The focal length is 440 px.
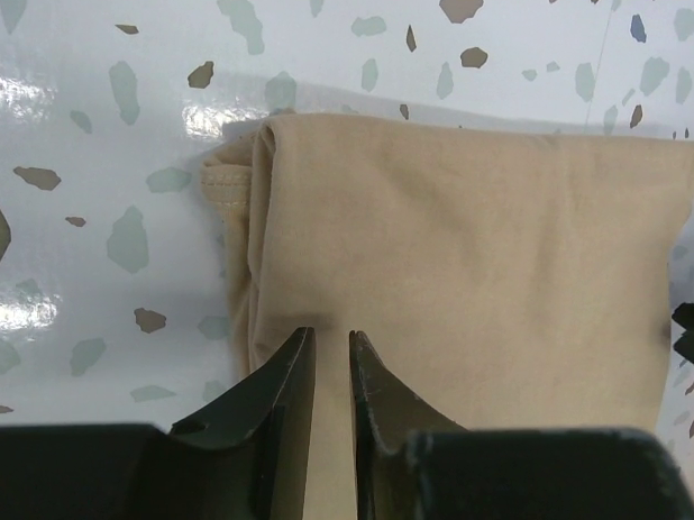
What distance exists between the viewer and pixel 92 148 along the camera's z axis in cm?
13.5

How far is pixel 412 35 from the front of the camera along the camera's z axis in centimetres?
16.9

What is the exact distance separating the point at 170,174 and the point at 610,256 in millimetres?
209

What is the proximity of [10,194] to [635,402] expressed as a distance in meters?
0.32

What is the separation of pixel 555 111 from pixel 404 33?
0.294 feet

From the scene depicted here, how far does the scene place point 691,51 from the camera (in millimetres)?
238

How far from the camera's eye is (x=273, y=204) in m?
0.14

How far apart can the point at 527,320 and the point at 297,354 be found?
137 millimetres

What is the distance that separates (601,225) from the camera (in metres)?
0.21

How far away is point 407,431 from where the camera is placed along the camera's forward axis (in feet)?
0.22

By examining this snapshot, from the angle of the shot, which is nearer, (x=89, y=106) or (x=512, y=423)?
(x=89, y=106)

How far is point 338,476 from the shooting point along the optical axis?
0.18 meters

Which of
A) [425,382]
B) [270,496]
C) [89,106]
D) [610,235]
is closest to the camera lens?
[270,496]

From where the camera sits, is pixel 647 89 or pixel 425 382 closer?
pixel 425 382

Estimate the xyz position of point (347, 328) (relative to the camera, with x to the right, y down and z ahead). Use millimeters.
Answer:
(0, 26, 167)

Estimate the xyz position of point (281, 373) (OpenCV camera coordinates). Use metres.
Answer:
(-0.015, 0.026, 0.100)

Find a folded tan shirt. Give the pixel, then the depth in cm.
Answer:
(472, 273), 18.6 cm

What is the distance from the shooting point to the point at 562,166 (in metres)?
0.19
